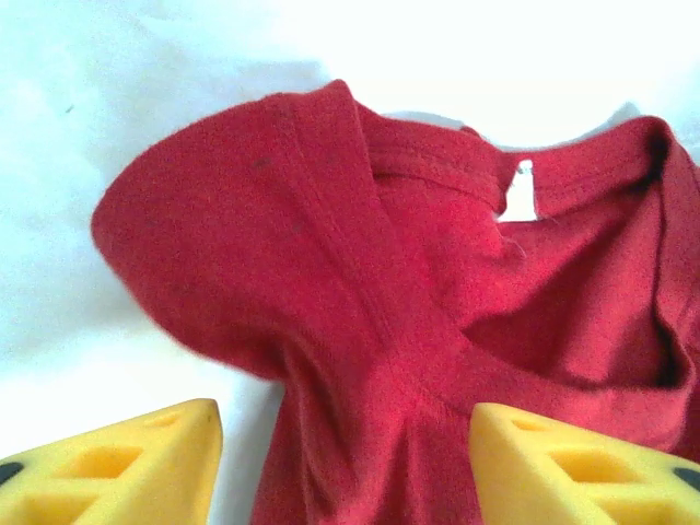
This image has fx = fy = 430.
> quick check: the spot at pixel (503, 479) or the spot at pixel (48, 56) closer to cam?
spot at pixel (503, 479)
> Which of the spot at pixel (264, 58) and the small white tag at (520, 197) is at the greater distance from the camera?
small white tag at (520, 197)
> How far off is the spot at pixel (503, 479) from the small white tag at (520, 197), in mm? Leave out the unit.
119
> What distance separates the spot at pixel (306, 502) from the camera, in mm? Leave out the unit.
126
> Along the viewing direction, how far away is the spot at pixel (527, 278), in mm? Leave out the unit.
168
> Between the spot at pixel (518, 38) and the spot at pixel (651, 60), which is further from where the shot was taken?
spot at pixel (651, 60)
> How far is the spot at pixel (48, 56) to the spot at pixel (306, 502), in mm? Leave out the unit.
139
